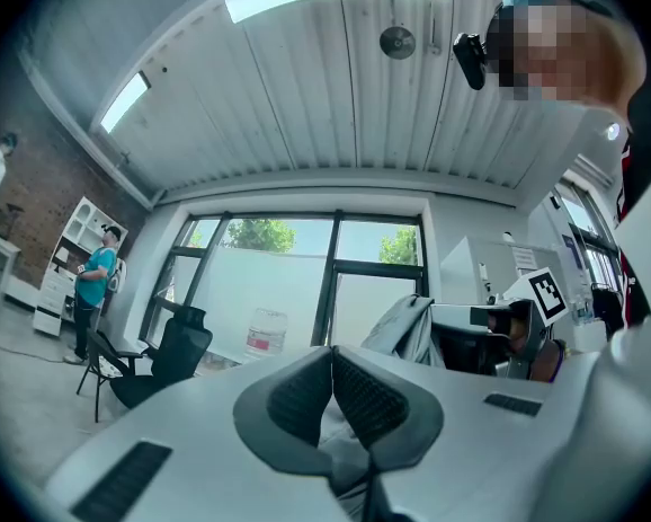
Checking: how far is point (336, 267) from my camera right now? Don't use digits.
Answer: One hundred seventy-eight centimetres.
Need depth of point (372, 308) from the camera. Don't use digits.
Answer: One hundred sixty-nine centimetres.
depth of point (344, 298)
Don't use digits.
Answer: One hundred seventy-seven centimetres.
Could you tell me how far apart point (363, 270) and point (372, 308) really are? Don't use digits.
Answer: Forty-one centimetres.
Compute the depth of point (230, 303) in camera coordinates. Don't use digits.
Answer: One hundred ninety-three centimetres.
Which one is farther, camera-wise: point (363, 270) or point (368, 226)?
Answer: Point (368, 226).
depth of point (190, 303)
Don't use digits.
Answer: One hundred ninety-four centimetres.
